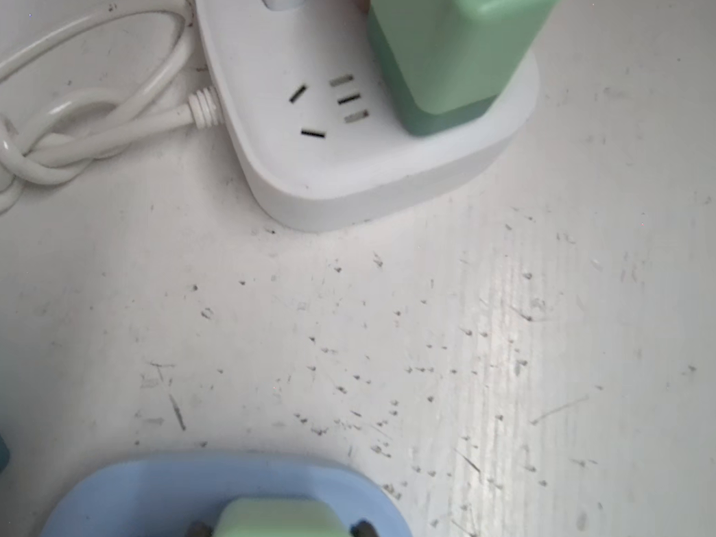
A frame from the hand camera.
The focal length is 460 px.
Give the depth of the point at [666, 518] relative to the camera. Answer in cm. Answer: 15.8 cm or so.
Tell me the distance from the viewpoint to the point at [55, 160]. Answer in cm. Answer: About 14.2 cm.
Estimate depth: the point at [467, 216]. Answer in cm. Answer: Its depth is about 17.3 cm.
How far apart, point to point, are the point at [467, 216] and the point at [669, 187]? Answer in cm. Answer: About 7.4 cm apart.
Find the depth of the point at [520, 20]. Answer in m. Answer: Estimated at 0.109 m.
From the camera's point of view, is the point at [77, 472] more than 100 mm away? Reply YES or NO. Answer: YES
